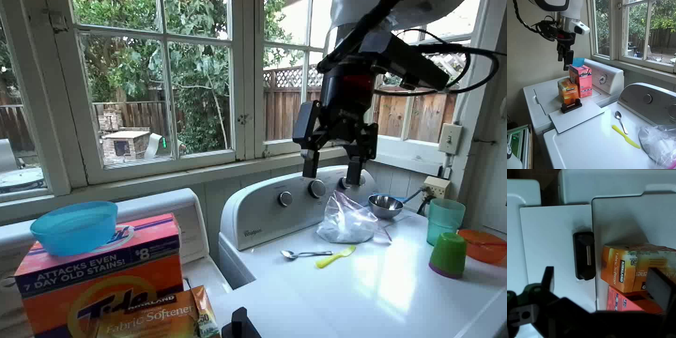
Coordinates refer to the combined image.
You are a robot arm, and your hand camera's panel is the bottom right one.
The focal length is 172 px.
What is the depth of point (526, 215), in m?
0.446
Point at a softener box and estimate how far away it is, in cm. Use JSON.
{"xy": [619, 270], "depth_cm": 44.2}
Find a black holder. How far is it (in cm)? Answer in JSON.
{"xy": [584, 255], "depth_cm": 49.6}
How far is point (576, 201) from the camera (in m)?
0.488
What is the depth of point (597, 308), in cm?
56.6
